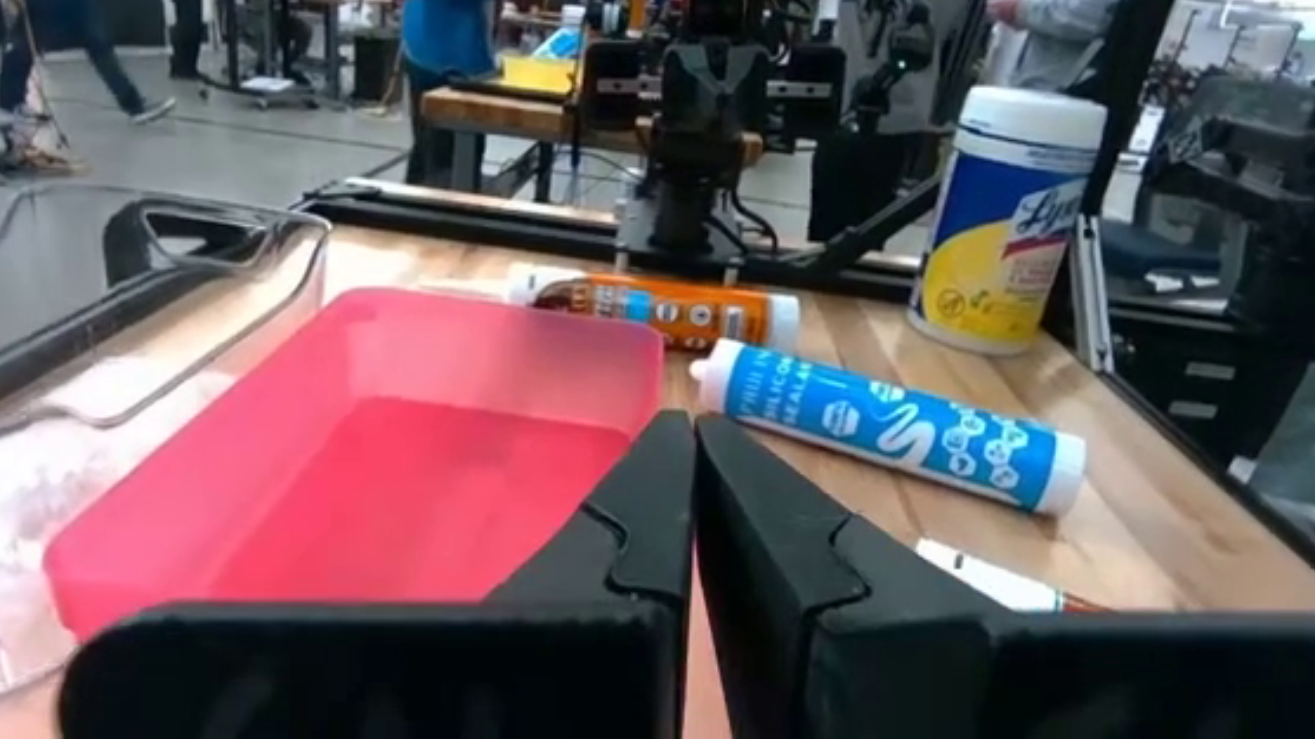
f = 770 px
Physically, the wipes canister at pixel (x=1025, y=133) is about 215 mm in length.
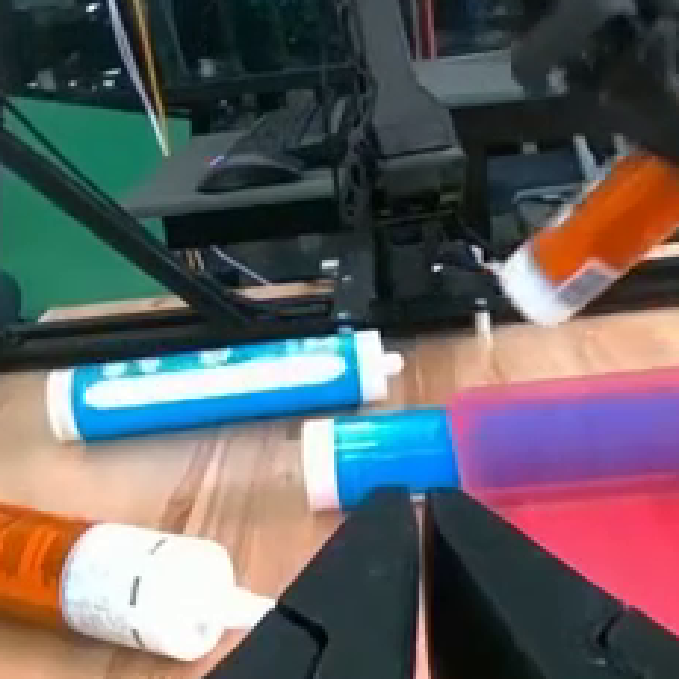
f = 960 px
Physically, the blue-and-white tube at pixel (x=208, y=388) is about 232 mm in length.
